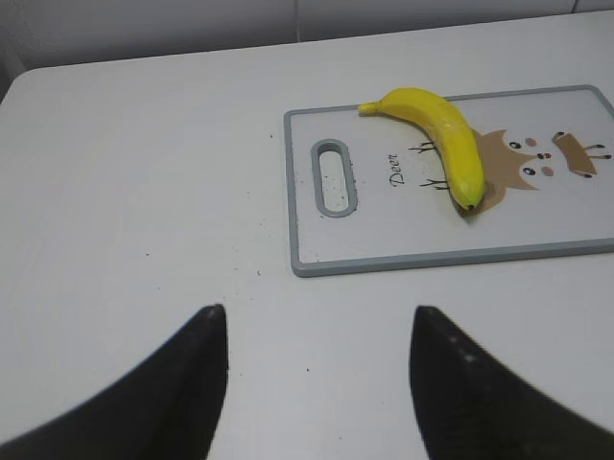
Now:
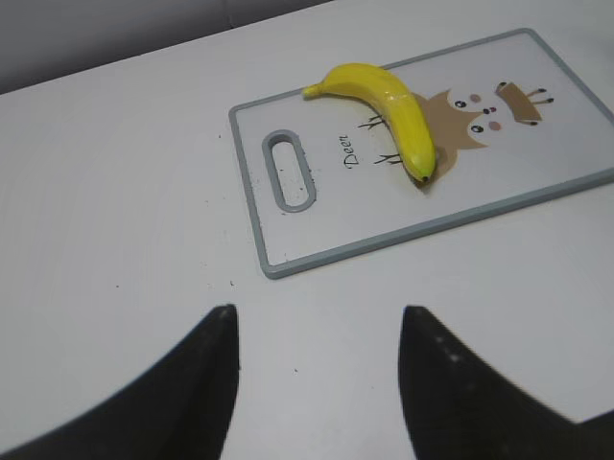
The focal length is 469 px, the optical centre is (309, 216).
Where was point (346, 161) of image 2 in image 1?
[392, 179]
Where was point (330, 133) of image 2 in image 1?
[380, 150]
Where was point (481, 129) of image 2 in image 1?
[533, 172]
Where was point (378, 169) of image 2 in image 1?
[423, 191]
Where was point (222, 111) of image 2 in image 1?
[276, 114]
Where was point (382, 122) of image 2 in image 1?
[433, 148]
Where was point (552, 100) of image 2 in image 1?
[609, 157]
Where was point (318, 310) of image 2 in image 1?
[342, 316]
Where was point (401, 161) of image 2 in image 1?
[448, 188]
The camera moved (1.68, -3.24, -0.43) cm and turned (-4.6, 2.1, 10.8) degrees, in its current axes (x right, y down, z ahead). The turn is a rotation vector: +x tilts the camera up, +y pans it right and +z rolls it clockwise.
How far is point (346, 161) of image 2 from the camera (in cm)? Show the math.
Same point in image 1: (392, 179)
Lens distortion: small
Without the rotation = (392, 179) rotated by (4.6, -2.1, -10.8) degrees = (363, 128)
Shift in y = 128 - 161 = -33 px
Pixels from centre = 128 - 216 = -88 px
Depth = (focal length * move down - pixels from centre * move ahead) / shift = (469 * (-3.24) - (-88) * (-0.43)) / (-33) = (-1519.56 - 37.84) / (-33) = -1557.4 / (-33) = 47.2 cm
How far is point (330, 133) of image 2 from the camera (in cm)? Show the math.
Same point in image 1: (380, 150)
Lens distortion: small
Without the rotation = (380, 150) rotated by (4.6, -2.1, -10.8) degrees = (346, 101)
Shift in y = 101 - 133 = -32 px
Pixels from centre = 101 - 216 = -115 px
Depth = (focal length * move down - pixels from centre * move ahead) / shift = (469 * (-3.24) - (-115) * (-0.43)) / (-32) = (-1519.56 - 49.45) / (-32) = -1569.01 / (-32) = 49.0 cm
